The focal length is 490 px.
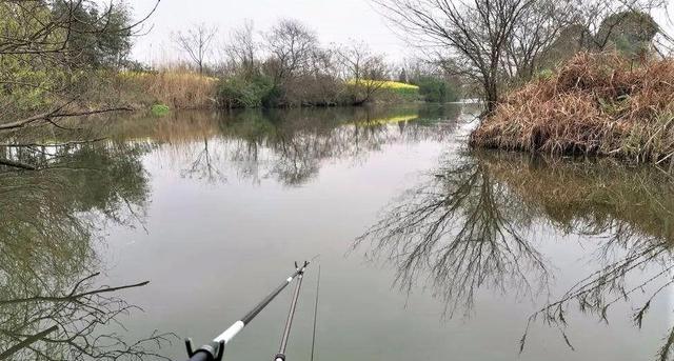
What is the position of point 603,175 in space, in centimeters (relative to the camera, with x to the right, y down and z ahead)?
(355, -7, 652)

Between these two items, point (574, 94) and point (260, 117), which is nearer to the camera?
point (574, 94)

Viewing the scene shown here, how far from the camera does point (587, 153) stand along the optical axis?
8164mm

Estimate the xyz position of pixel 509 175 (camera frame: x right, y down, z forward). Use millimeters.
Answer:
(2422, -74, 6898)

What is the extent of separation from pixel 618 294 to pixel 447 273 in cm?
106

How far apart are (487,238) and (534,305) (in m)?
1.31

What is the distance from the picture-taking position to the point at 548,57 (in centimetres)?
1373

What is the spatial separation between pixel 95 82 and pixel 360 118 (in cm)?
1269

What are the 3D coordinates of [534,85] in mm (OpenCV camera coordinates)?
(3941, -1892, 9789)

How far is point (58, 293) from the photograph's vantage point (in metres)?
3.15

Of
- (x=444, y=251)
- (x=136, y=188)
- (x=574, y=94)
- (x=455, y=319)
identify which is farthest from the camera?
(x=574, y=94)

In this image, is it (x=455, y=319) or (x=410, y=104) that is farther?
(x=410, y=104)

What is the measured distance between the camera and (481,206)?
206 inches

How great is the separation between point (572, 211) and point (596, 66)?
5.45 m

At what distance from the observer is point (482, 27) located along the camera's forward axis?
36.4ft

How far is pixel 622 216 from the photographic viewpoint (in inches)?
182

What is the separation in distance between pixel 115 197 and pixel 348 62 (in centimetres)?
3260

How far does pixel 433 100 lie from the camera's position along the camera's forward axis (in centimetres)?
4659

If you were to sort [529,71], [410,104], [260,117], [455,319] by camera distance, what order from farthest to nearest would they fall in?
[410,104], [260,117], [529,71], [455,319]

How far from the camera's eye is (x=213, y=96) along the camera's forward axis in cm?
2969

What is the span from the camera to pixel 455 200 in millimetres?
5609

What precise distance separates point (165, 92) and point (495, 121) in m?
21.5

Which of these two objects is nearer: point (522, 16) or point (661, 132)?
point (661, 132)
